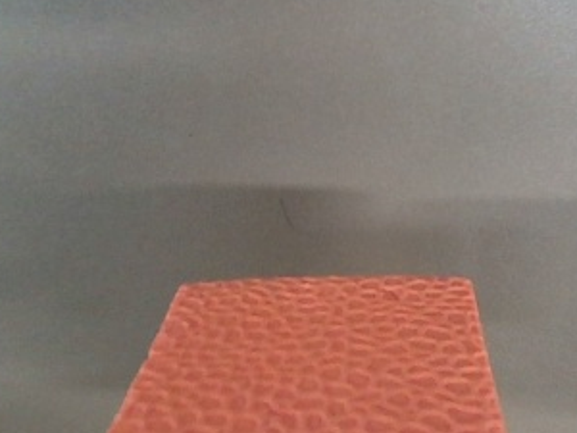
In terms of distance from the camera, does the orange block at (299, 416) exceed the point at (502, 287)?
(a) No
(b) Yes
(a) No
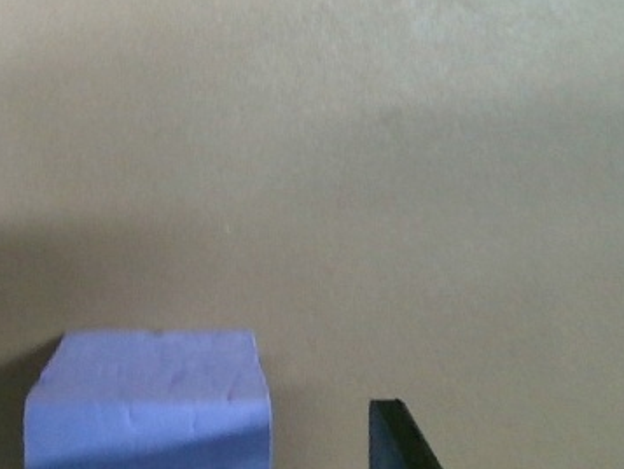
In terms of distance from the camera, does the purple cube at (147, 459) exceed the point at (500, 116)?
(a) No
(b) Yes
(a) No
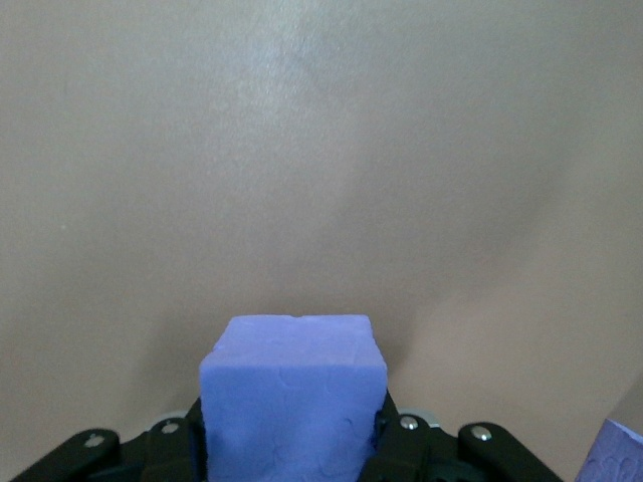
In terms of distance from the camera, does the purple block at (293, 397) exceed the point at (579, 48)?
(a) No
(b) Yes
(a) No
